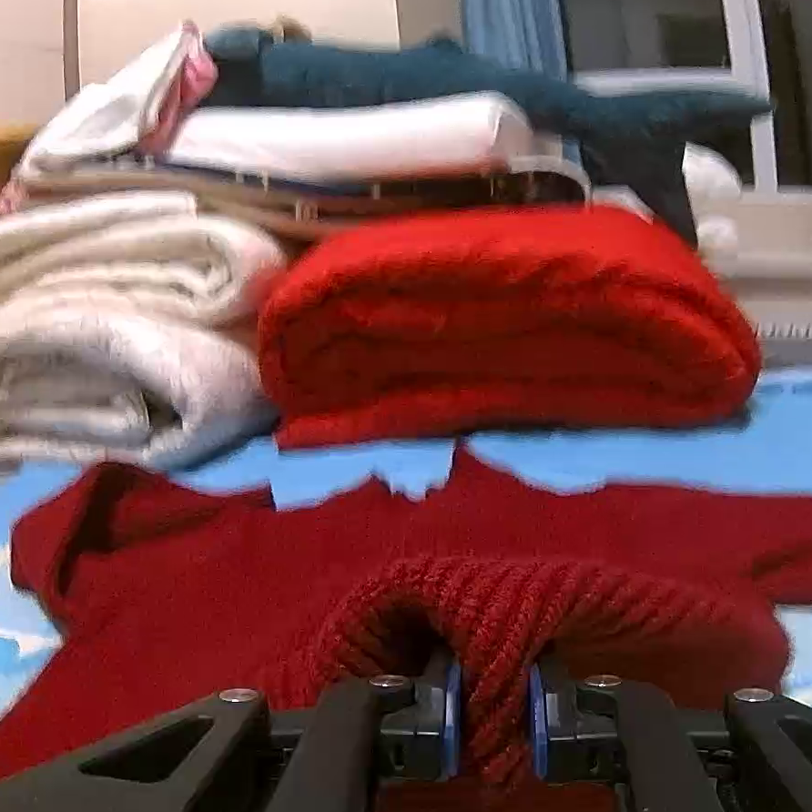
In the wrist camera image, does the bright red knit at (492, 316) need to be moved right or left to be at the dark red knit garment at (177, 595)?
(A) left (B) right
(A) left
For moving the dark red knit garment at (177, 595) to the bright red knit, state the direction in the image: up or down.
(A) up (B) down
(A) up
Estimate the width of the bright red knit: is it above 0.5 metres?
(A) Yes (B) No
(B) No
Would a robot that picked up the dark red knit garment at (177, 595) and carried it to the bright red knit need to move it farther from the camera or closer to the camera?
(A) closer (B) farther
(B) farther
